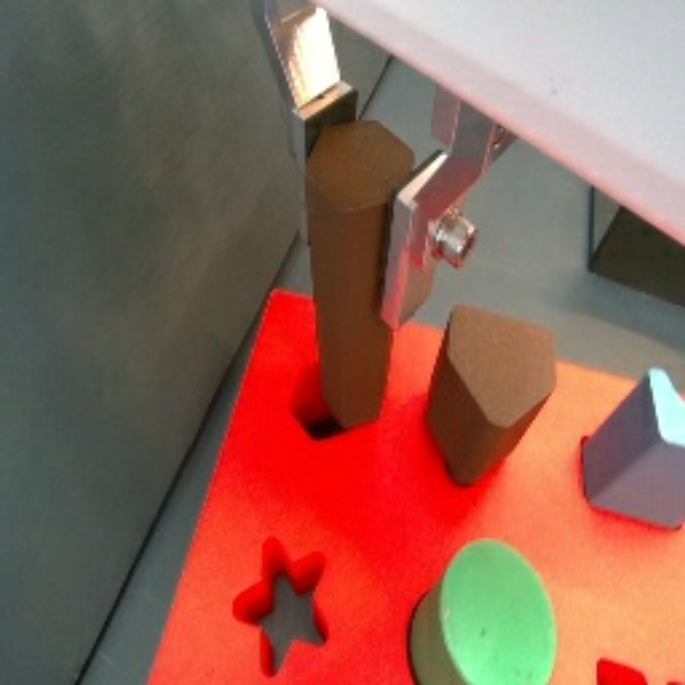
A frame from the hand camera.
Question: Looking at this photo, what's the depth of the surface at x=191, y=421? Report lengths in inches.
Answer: about 9.4 inches

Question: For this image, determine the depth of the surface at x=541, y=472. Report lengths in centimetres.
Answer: about 18.9 centimetres

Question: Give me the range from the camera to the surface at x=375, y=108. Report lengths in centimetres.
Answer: about 39.4 centimetres

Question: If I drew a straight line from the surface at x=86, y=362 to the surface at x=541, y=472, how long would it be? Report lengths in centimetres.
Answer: about 21.8 centimetres

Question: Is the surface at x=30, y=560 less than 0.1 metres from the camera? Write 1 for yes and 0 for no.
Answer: 0

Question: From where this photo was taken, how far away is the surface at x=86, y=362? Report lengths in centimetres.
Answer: about 20.2 centimetres

